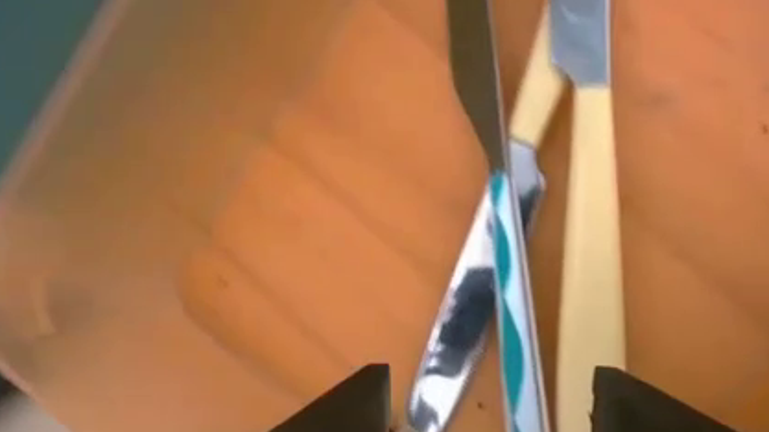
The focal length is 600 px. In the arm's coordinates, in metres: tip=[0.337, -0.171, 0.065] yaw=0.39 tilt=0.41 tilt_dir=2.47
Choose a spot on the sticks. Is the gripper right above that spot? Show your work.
Sticks: at (508, 324)
Where the gripper would land: (527, 351)
Gap right in the picture ≈ -0.006 m
Gap up in the picture ≈ 0.008 m
Picture right, in the arm's axes = (cos(yaw), sin(yaw)) = (cos(0.39), sin(0.39)) = (0.925, 0.380)
Picture up, in the arm's axes = (-sin(yaw), cos(yaw)) = (-0.380, 0.925)
Move = gap right × picture right + gap up × picture up = -0.006 × (0.925, 0.380) + 0.008 × (-0.380, 0.925) = (-0.009, 0.005) m
New position = tip + move = (0.337, -0.171) + (-0.009, 0.005) = (0.328, -0.166) m
Length of the move = √((-0.009)² + 0.005²) = 0.010 m
Lined up (within 0.02 m)? 0.010 < 0.02, so yes
